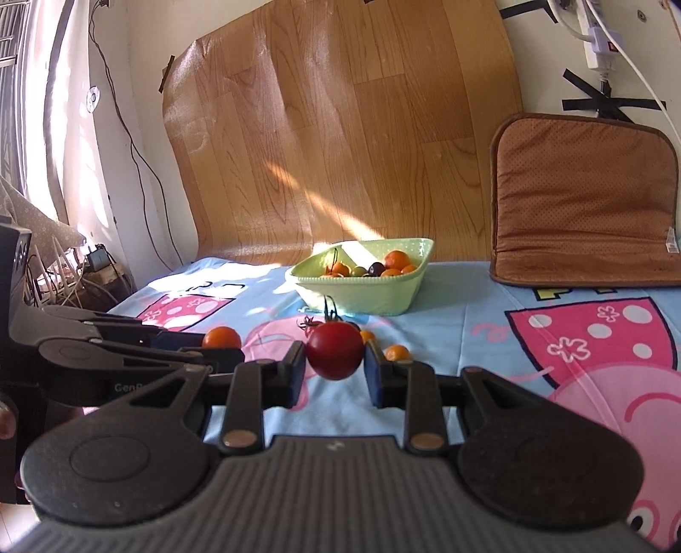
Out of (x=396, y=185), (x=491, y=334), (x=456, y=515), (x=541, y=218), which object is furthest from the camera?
(x=396, y=185)

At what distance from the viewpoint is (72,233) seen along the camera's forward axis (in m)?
0.619

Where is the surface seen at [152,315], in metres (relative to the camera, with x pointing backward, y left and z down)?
(-0.454, 0.302, 0.065)

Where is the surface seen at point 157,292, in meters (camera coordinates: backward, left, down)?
(-0.552, 0.353, 0.032)

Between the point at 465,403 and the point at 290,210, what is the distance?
1.803 ft

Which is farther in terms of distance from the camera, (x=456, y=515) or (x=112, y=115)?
(x=112, y=115)

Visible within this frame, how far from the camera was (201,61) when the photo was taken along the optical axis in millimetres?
501

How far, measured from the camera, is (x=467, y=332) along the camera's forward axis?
27.6 cm

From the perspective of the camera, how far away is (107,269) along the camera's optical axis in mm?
624

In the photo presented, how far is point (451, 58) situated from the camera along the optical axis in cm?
35.2

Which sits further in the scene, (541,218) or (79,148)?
(79,148)

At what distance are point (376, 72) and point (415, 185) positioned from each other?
191mm

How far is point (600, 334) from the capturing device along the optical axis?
0.210 m

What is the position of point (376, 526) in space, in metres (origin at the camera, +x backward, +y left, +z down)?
(-0.037, -0.006, 0.039)

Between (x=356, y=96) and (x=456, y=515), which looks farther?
(x=356, y=96)

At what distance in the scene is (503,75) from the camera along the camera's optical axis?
0.332 m

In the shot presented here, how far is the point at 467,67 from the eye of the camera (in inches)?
13.73

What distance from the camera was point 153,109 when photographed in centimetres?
60.9

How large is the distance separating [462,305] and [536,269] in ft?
0.414

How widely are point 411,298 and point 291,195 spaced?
0.339 meters

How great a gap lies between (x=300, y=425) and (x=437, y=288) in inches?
9.67

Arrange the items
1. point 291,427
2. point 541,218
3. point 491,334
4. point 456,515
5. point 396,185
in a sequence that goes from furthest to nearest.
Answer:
point 396,185 > point 541,218 > point 491,334 > point 291,427 > point 456,515

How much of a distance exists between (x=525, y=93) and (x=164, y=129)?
746 millimetres
